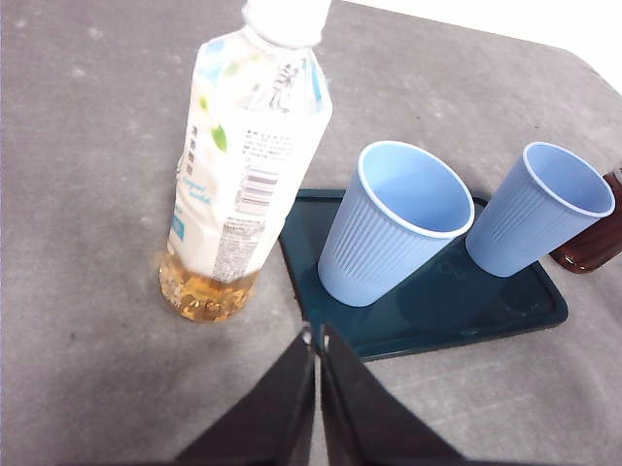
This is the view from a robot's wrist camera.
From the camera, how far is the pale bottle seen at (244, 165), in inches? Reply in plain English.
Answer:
The estimated depth of the pale bottle seen at (244, 165) from the camera is 7.8 inches.
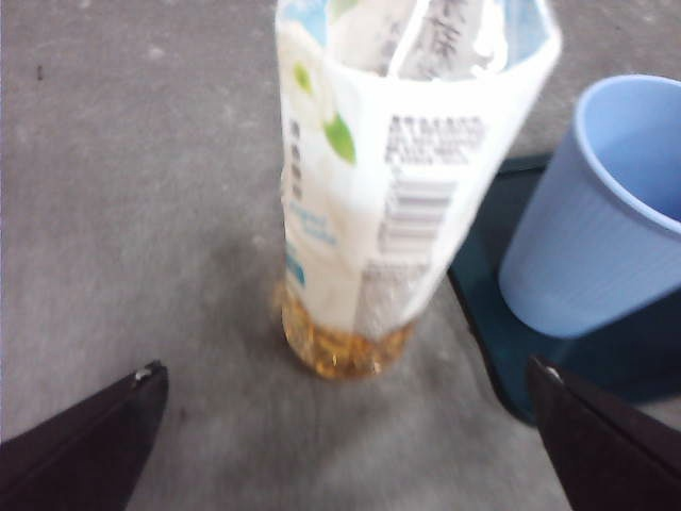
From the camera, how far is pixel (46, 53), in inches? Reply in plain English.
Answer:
The estimated depth of pixel (46, 53) from the camera is 13.3 inches.
